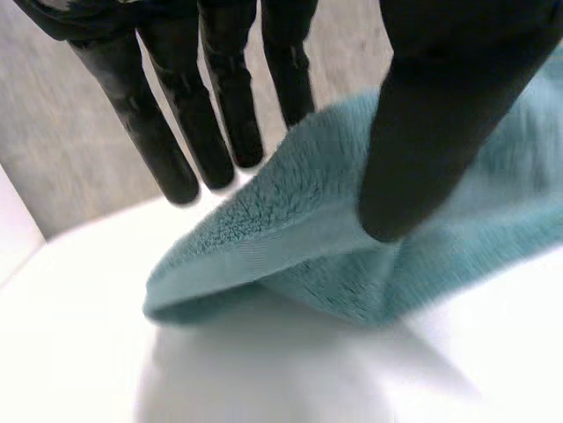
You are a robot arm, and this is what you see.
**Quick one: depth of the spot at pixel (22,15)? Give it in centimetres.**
Its depth is about 51.1 centimetres.

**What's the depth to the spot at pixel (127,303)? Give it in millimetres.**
I'd estimate 301 millimetres.

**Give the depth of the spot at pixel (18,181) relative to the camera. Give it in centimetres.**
Somewhere near 56.3 centimetres.

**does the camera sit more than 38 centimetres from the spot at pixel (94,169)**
yes

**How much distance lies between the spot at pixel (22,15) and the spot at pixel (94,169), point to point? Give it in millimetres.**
Best guess: 242 millimetres.

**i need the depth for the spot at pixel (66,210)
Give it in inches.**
23.5 inches, roughly.

